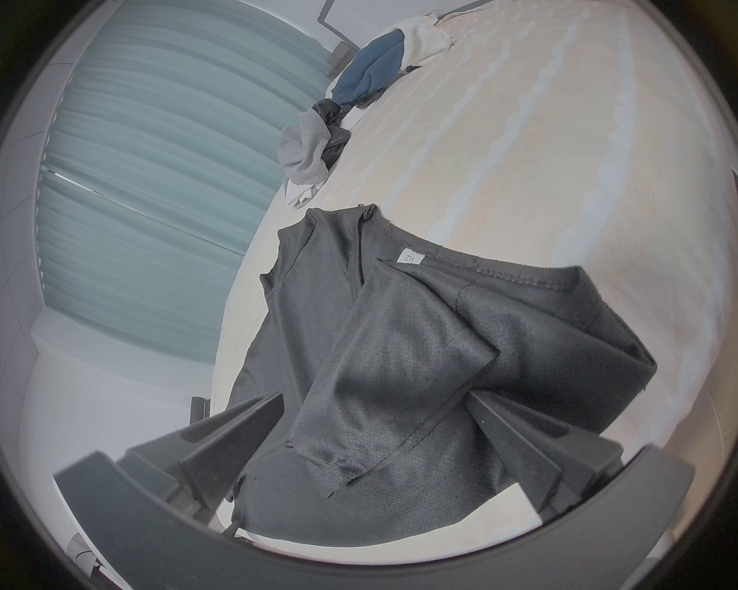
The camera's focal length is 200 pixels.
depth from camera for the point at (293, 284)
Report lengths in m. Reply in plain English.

Around 0.271 meters.

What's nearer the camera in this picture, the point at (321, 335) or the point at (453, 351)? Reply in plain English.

The point at (453, 351).

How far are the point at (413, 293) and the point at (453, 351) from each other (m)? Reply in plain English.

My estimate is 0.038 meters.

